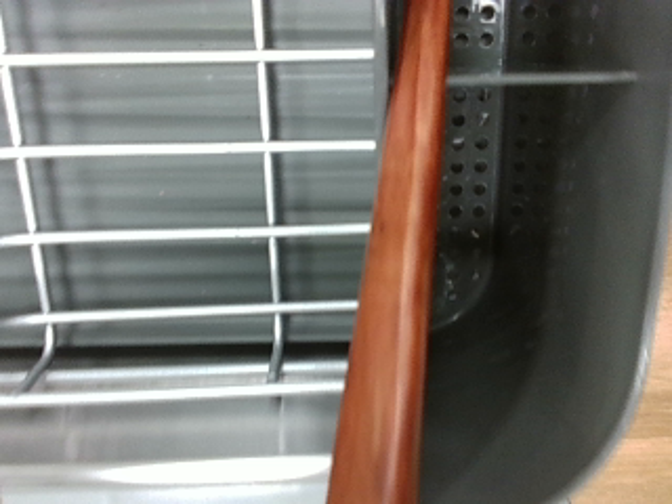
What is the direct line distance between the surface at (473, 120) and the surface at (412, 292)? -> It comes to 0.134 metres.
Along the viewing direction, how far away is the surface at (397, 145)? -> Roughly 0.110 metres.
Judge whether the surface at (156, 244) lies more than 0.5 metres away from the camera. Return a boolean. -> False
At what distance from the camera does the surface at (154, 290) appear? -> Roughly 0.254 metres.
In terms of distance from the camera, does the surface at (555, 80) exceed the surface at (72, 74)? Return a boolean. -> False
Between the surface at (555, 80) and the surface at (154, 290), what's the distance? -> ~0.181 metres
